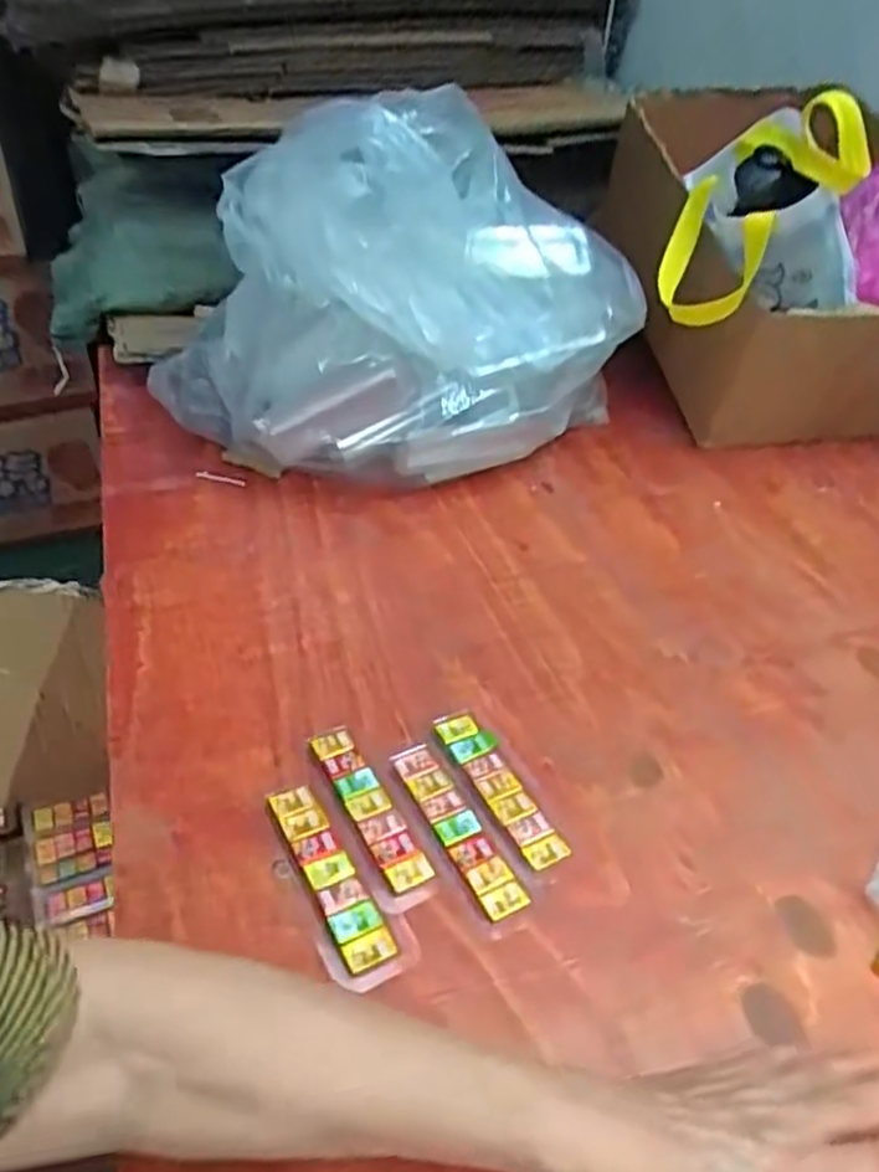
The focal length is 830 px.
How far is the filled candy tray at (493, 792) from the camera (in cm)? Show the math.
Edges: (449, 715), (556, 864)
True size ~ 11.4 cm
Apparent size = sqrt((556 - 449)**2 + (864 - 715)**2) = 183 px
Depth = focal length * true size / apparent size = 830 * 11.4 / 183 = 51.7 cm
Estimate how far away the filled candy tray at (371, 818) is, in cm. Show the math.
Edges: (329, 732), (421, 900)
True size ~ 11.4 cm
Apparent size = sqrt((421 - 329)**2 + (900 - 732)**2) = 192 px
Depth = focal length * true size / apparent size = 830 * 11.4 / 192 = 49.3 cm
